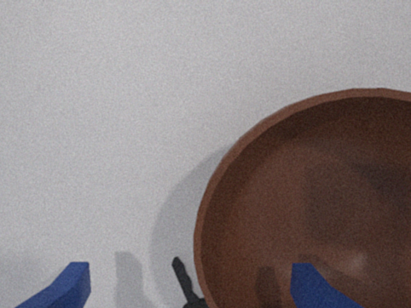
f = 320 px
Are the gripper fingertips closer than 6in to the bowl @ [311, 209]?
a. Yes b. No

a

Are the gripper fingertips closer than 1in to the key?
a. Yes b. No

b

